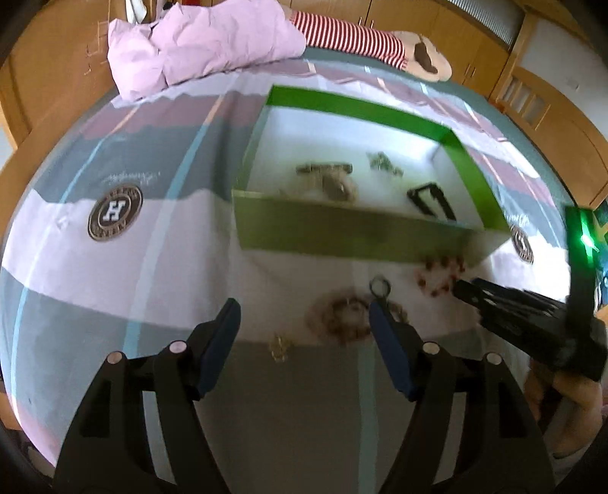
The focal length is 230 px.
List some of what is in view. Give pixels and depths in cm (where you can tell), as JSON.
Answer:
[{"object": "striped bedspread", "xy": [114, 289], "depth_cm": 16.2}, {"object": "thin gold chain", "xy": [280, 344]}, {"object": "red-and-white striped cushion", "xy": [346, 34]}, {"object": "pink quilt", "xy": [197, 41]}]

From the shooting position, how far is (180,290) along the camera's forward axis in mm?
174

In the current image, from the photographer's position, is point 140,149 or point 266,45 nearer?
point 140,149

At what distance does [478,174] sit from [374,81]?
469 mm

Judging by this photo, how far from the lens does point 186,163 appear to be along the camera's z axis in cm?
25.4

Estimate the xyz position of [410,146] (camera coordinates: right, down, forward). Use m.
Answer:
(0.167, -0.148, 0.319)

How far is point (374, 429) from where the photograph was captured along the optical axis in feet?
0.444

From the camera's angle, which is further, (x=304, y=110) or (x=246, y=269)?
(x=304, y=110)

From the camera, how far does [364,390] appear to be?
0.506 ft

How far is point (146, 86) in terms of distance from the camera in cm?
32.4

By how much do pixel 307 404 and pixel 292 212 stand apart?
5.67 inches

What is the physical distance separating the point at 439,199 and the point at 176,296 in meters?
0.292

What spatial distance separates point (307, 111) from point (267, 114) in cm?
6.5

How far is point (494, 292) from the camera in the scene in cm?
15.0

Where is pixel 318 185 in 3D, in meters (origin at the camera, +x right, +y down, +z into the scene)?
(0.015, -0.056, 0.231)

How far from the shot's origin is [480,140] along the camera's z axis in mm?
472

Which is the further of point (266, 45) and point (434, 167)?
point (266, 45)

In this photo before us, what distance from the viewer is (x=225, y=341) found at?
3.50 inches
